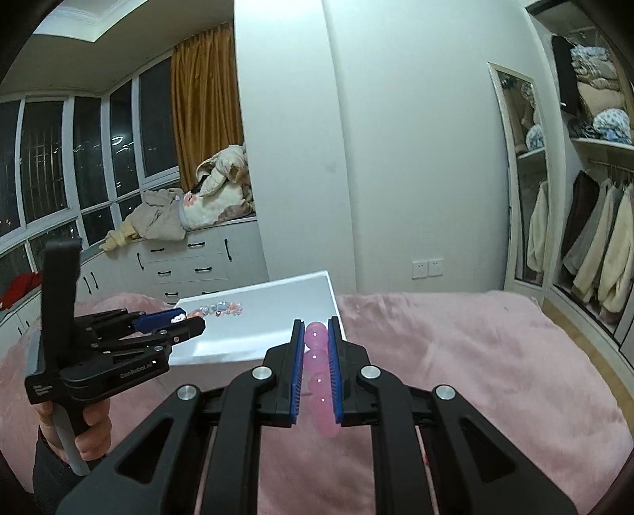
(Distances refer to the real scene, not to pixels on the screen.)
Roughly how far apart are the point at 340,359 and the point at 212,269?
1502mm

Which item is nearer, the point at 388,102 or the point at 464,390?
the point at 464,390

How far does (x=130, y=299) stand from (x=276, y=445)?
22.20 inches

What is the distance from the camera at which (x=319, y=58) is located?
689mm

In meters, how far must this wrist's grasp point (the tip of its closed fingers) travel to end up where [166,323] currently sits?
0.167

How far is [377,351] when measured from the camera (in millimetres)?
340

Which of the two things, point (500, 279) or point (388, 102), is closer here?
point (388, 102)

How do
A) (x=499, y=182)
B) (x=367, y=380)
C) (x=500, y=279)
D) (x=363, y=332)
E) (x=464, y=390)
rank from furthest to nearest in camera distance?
(x=500, y=279) > (x=499, y=182) > (x=363, y=332) > (x=464, y=390) > (x=367, y=380)

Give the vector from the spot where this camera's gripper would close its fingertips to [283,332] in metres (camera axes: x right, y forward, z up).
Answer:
(-0.063, 0.301, -0.089)

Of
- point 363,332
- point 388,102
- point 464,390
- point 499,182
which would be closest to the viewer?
point 464,390

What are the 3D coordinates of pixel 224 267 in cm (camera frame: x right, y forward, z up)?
(-57.0, 142.2, -2.5)

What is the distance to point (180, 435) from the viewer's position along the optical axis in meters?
0.043

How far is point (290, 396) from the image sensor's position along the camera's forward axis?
0.219 ft

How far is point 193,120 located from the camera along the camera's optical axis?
1471mm

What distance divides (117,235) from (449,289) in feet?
7.315

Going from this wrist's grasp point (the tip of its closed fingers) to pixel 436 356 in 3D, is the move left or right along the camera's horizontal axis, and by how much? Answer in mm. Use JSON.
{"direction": "right", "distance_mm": 172}

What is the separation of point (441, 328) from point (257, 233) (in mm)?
1135

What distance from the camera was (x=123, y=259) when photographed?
1.453 meters

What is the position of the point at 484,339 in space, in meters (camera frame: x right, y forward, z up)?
(0.267, 0.310, -0.122)

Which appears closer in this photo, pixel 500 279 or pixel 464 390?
pixel 464 390

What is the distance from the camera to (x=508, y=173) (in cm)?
87.7

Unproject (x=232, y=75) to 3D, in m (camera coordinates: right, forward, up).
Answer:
(-0.649, 1.372, 1.444)

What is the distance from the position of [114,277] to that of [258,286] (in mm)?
1846

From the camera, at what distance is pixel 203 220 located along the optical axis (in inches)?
50.52

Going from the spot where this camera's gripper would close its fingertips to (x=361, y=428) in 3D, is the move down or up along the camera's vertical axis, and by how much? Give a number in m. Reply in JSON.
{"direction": "down", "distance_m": 0.151}

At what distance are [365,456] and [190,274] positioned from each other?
154.7 cm

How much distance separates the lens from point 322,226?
3.159 ft
